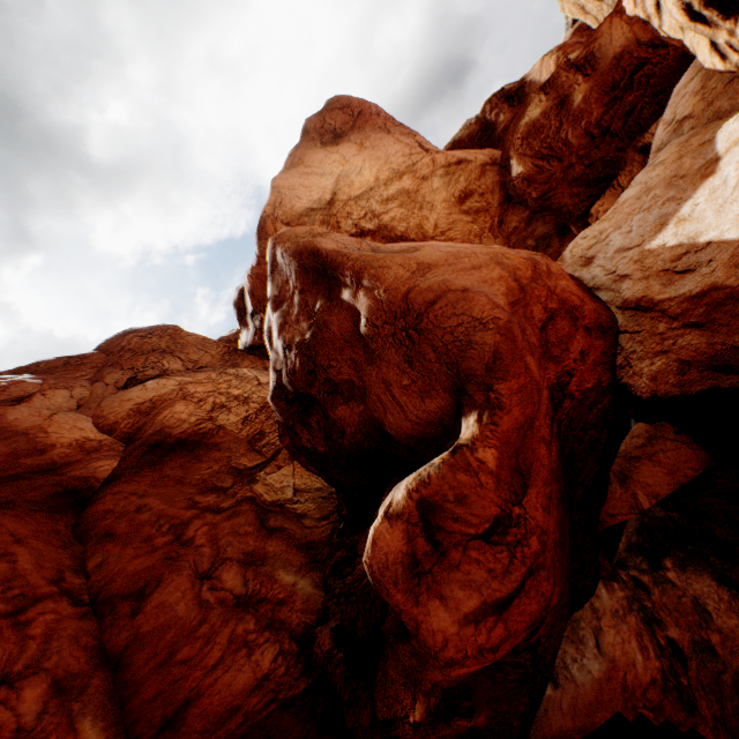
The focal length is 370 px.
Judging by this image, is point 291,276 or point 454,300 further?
point 291,276

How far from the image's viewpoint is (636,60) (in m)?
16.8

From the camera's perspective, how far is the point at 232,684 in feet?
33.8

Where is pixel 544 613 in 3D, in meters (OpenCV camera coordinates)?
(3.28, 4.58, 6.93)

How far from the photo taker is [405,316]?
7137 mm

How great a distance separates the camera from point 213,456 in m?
15.1

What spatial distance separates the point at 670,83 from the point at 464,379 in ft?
67.3

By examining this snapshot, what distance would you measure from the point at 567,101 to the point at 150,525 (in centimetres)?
2630

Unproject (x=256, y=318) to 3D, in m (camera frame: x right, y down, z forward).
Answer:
(-7.95, -3.63, 26.09)

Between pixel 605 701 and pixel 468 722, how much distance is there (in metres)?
4.76

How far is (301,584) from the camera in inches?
492

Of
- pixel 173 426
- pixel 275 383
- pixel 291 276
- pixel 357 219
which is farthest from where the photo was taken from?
pixel 357 219

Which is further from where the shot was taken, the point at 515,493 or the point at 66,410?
the point at 66,410

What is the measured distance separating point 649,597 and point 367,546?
9.56m

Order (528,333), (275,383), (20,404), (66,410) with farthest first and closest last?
1. (66,410)
2. (20,404)
3. (275,383)
4. (528,333)

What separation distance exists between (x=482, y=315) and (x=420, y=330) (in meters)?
1.20

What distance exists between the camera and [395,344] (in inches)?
291

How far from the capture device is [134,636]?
10766 millimetres

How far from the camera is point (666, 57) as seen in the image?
1630cm

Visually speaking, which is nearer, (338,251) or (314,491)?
(338,251)

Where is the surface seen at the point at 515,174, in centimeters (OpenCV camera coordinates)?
(831, -1107, 2102)

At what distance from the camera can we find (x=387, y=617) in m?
7.68

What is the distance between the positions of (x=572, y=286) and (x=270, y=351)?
8455mm
